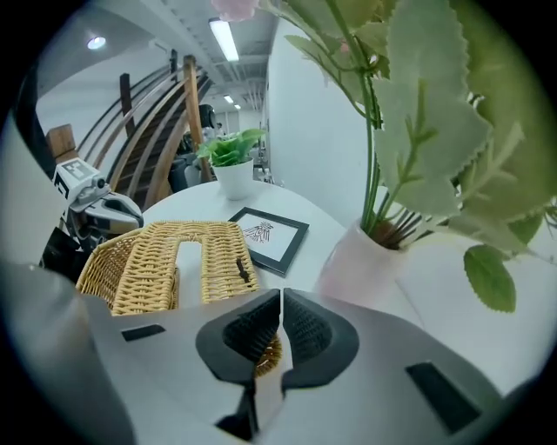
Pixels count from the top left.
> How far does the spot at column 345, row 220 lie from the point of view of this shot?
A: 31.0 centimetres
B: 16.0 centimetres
A
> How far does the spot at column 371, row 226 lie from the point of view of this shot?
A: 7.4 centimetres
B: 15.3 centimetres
A
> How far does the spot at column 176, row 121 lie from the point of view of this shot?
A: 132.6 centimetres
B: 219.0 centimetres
A
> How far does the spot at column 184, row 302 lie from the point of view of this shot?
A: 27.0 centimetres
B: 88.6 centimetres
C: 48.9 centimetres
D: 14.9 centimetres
D
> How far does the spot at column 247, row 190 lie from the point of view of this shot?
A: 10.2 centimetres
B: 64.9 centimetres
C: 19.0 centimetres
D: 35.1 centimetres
D
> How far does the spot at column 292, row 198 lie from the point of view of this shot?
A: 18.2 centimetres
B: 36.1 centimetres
B
